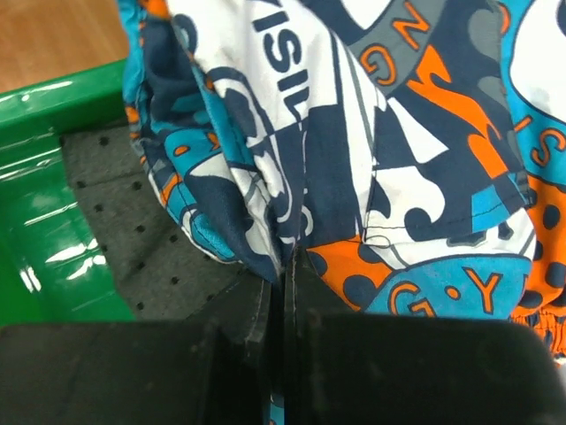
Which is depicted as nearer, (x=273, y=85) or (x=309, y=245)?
(x=273, y=85)

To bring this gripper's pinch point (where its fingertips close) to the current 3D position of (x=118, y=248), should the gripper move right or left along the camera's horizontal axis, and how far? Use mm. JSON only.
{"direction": "left", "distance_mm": 72}

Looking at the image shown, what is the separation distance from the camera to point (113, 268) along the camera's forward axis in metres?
0.187

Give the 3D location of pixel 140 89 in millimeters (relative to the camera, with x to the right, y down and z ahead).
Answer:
(-46, -39, 120)

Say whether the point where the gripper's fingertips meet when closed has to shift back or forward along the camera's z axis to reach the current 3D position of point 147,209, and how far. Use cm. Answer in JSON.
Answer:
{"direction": "forward", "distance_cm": 3.0}

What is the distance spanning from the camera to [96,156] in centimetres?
16.9

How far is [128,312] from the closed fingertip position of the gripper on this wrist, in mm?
102

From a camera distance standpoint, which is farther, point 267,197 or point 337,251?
point 337,251

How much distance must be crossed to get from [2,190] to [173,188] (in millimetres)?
122

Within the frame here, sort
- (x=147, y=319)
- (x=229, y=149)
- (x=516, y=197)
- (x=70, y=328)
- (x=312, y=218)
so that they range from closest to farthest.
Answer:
(x=70, y=328) → (x=229, y=149) → (x=312, y=218) → (x=516, y=197) → (x=147, y=319)

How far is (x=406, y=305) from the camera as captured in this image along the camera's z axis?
0.444ft

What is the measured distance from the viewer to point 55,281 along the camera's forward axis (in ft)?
0.635

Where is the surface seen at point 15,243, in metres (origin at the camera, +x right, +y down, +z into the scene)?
(-0.133, 0.015, 0.185)

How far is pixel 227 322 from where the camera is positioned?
0.076 m

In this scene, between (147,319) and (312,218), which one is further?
(147,319)

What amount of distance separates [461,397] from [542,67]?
6.61 inches

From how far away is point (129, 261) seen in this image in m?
0.187

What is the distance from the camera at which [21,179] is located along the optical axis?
185mm

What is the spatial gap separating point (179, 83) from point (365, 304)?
95mm

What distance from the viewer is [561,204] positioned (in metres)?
0.157

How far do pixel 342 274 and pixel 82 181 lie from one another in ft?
0.405

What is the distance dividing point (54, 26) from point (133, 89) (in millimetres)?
113

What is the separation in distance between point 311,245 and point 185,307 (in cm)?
9.4

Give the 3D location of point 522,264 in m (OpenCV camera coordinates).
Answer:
(0.092, 0.020, 0.146)

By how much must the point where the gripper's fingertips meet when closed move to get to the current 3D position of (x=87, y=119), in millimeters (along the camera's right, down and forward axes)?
(-75, -57, 10)

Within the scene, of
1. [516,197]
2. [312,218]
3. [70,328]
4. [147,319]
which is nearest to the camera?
[70,328]

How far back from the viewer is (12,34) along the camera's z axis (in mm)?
184
